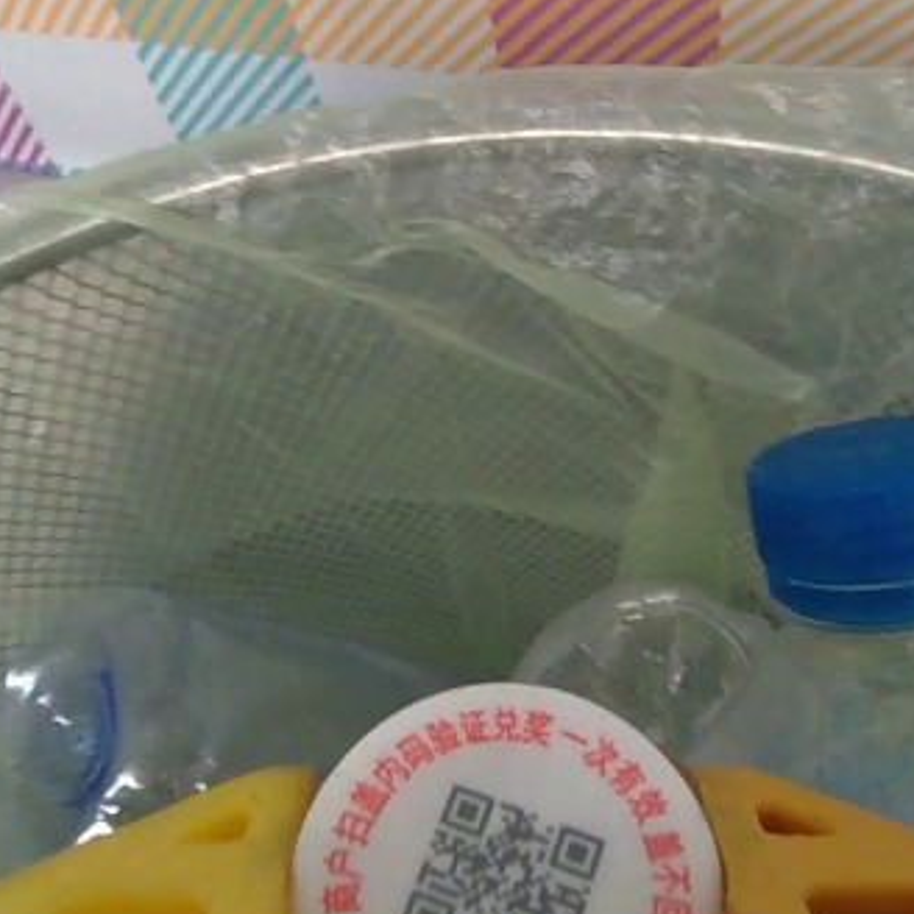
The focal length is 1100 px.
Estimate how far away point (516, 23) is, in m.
0.417
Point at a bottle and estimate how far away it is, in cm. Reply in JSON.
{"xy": [826, 686], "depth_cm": 14.9}
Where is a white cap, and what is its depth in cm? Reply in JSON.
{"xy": [511, 893], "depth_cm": 7.0}
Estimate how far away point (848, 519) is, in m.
0.134
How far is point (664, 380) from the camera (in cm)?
15.9
